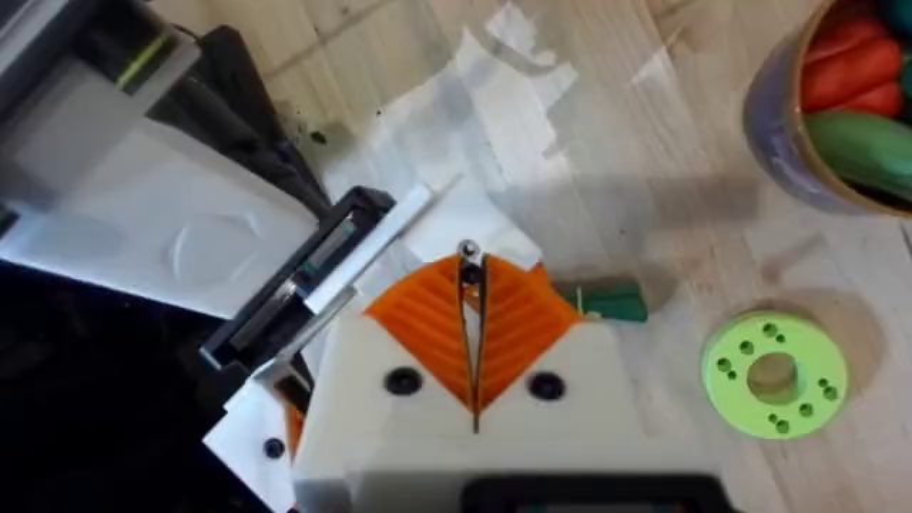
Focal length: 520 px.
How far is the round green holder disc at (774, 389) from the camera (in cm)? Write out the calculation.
Actual span ≈ 8.9 cm
Edge pixels: (774, 312), (774, 438)
Apparent span = 438 - 312 = 126 px
Depth = focal length * actual span / apparent span = 520 * 8.9 / 126 = 36.7 cm
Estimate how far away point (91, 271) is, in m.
0.166
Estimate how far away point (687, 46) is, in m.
0.369
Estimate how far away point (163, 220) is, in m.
0.172
